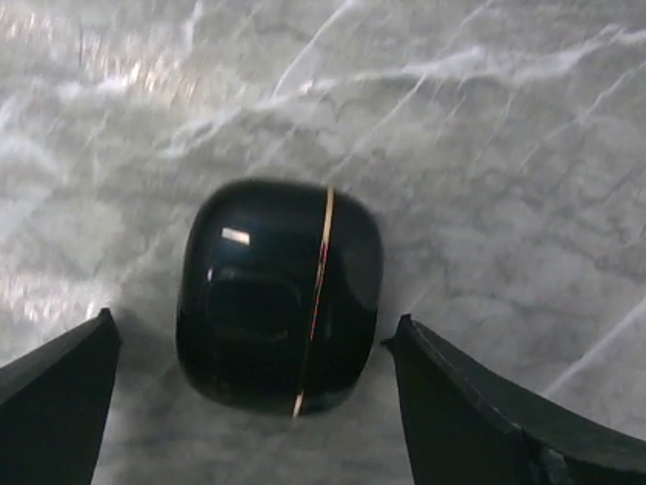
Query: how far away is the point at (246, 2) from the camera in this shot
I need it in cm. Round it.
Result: 14 centimeters
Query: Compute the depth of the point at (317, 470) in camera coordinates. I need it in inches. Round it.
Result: 6 inches
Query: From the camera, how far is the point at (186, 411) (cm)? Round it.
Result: 15 centimeters
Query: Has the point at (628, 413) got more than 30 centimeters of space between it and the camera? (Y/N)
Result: N
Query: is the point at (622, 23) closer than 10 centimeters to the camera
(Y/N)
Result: N
